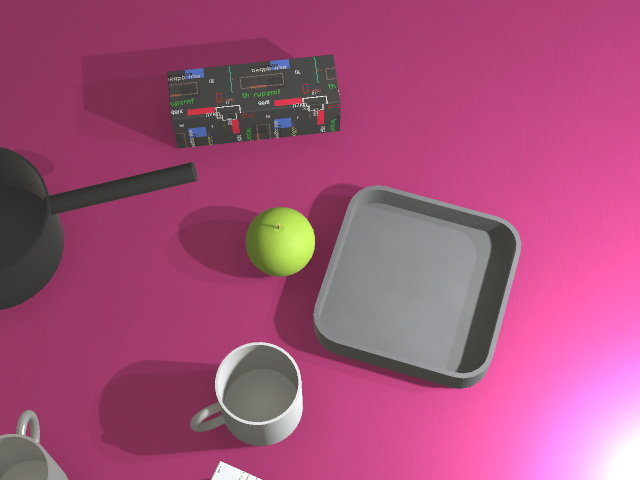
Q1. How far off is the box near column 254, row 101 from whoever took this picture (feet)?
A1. About 4.6 ft

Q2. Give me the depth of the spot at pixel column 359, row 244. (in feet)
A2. About 4.6 ft

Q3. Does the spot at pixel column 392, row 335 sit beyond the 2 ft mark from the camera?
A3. Yes

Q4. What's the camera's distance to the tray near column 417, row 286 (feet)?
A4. About 4.5 ft

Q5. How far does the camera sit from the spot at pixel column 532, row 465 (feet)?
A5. About 4.2 ft

